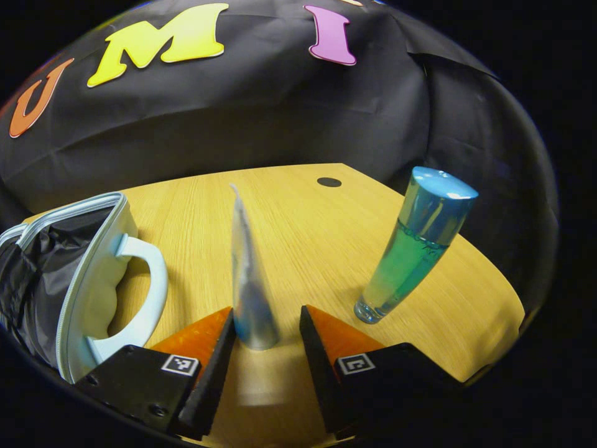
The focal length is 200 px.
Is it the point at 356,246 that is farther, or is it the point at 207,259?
the point at 356,246

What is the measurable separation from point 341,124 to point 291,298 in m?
0.491

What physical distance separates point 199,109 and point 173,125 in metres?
0.070

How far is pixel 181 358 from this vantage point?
54 millimetres

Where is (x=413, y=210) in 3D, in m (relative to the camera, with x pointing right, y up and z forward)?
(0.058, 0.008, 0.086)

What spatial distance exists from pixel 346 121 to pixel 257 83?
0.254 meters

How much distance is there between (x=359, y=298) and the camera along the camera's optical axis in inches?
6.09

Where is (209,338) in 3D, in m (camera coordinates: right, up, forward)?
(-0.046, -0.072, 0.083)

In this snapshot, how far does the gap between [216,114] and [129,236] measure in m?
0.336

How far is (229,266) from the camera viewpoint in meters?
0.194

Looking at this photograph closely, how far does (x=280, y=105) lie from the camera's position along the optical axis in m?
0.379

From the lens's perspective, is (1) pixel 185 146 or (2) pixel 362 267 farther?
(1) pixel 185 146

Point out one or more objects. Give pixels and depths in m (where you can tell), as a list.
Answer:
- upright tube [247, 280]
- worktop [280, 205]: 0.308 m

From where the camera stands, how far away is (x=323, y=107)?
0.414 metres

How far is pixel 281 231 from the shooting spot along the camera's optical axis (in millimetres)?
252

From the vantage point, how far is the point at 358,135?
49.4 centimetres

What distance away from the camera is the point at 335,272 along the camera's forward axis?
0.650 feet
